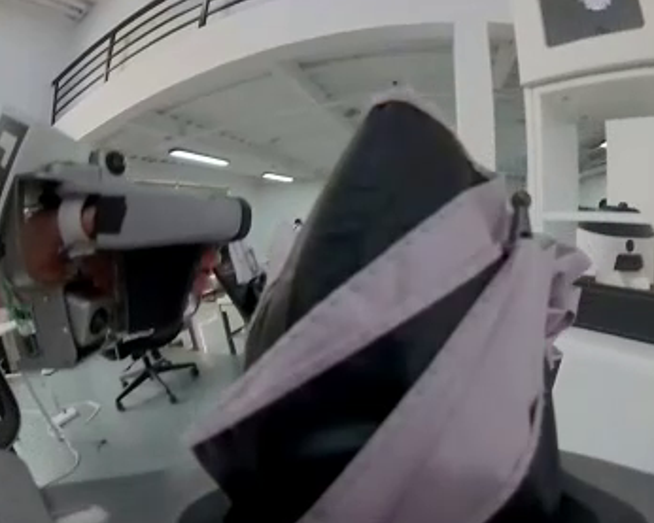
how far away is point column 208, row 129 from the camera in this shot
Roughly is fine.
406 cm
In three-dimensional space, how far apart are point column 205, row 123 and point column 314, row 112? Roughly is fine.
151 cm
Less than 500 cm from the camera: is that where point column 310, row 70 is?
yes
